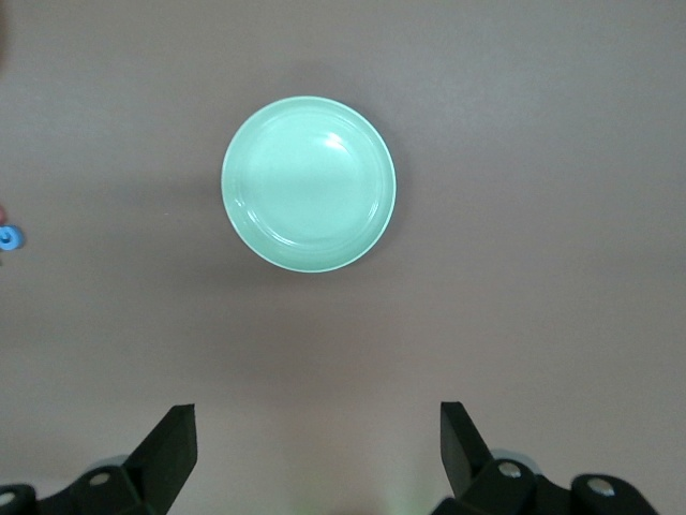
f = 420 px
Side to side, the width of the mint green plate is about 19.8 cm.
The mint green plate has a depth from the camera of 48.9 cm.
